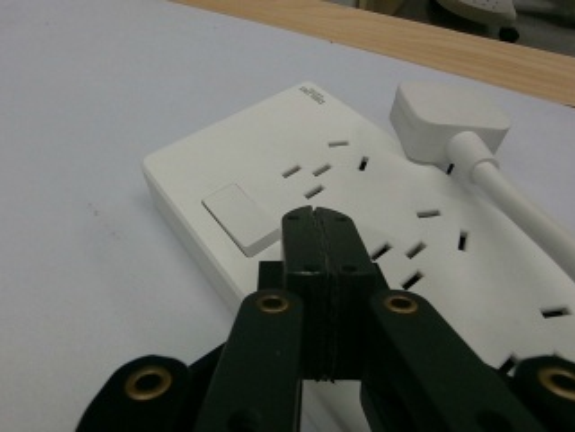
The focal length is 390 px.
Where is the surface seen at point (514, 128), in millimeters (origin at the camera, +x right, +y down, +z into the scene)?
(111, -43, 193)

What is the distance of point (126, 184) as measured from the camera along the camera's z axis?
6.81 inches

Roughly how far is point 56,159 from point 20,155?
1.9 centimetres

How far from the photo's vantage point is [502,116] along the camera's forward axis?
141 millimetres

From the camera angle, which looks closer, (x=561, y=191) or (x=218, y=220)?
(x=218, y=220)

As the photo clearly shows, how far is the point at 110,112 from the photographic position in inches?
8.11

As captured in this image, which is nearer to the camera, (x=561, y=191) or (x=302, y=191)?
(x=302, y=191)

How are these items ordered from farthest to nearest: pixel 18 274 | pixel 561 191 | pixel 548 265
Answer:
pixel 561 191 > pixel 18 274 > pixel 548 265

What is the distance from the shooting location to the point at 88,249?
152 millimetres

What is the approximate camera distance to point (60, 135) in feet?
0.64

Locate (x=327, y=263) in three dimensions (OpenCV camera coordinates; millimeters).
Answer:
(8, 10, 81)

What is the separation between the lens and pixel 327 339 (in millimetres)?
79

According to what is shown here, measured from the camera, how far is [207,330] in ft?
0.43

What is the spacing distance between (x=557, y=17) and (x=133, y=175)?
6.281 feet

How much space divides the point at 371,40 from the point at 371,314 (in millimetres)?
267

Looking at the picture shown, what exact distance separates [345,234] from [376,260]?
1.23 inches

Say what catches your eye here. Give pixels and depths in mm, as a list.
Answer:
- flat rocker switch (241, 216): 128 mm
- white plug (448, 116): 136 mm
- white power strip (367, 193): 135 mm

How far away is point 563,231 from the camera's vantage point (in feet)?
0.31
